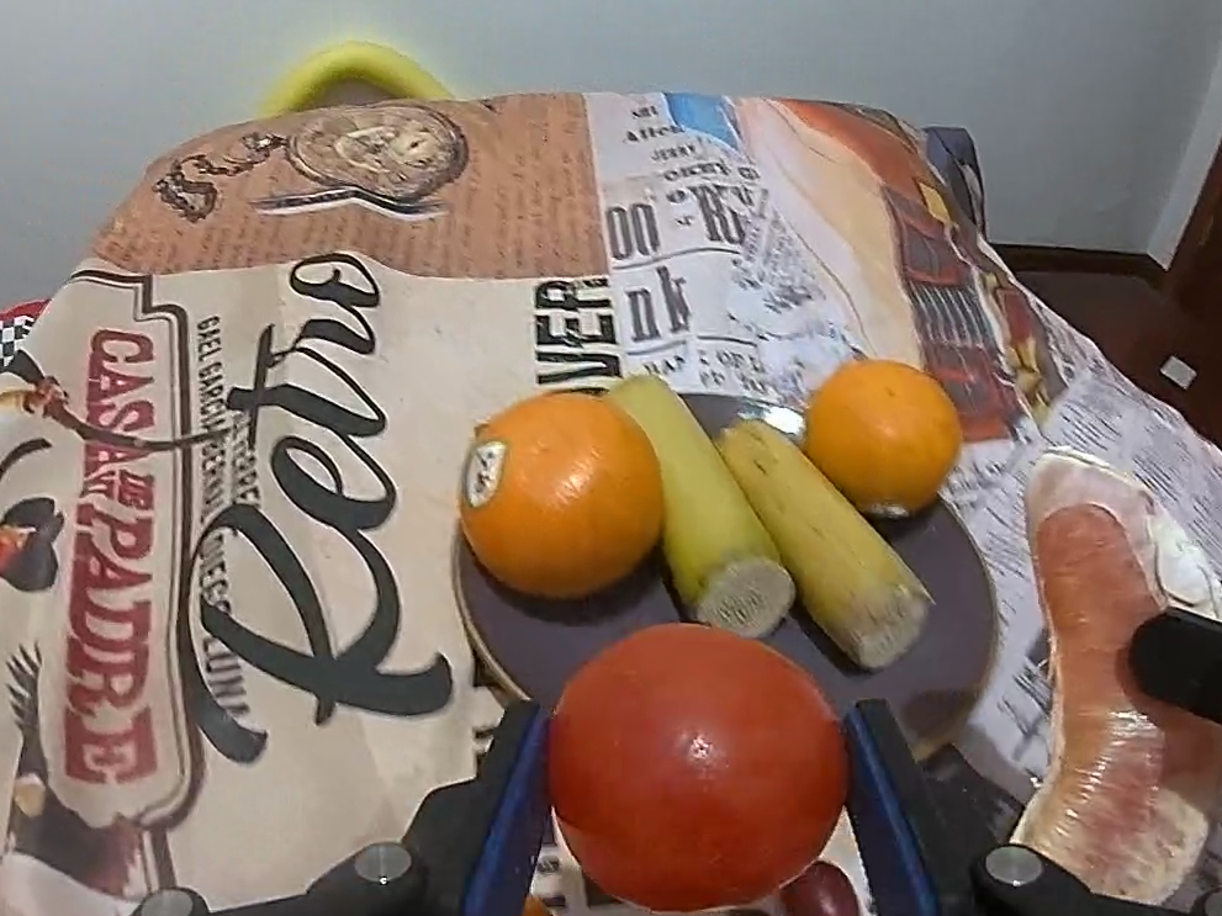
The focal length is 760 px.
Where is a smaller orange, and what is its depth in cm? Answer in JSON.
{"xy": [882, 429], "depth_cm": 27.5}
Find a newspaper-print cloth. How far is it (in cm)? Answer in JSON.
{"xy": [155, 641], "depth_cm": 21.9}
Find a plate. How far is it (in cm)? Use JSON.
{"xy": [532, 646], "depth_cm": 23.0}
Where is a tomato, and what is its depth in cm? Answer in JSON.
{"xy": [697, 752], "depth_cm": 10.1}
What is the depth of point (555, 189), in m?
0.458
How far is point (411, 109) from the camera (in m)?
0.478
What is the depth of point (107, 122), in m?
0.814
